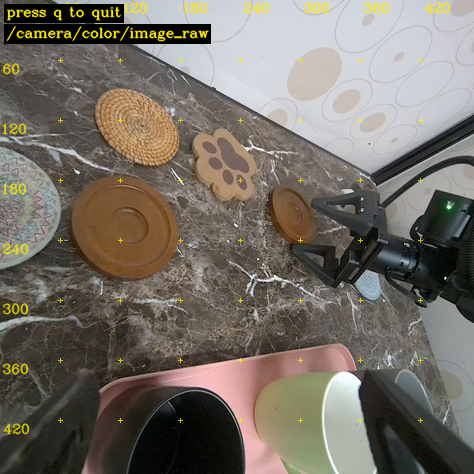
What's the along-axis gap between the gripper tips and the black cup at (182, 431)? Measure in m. 0.079 m
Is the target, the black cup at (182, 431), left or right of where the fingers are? left
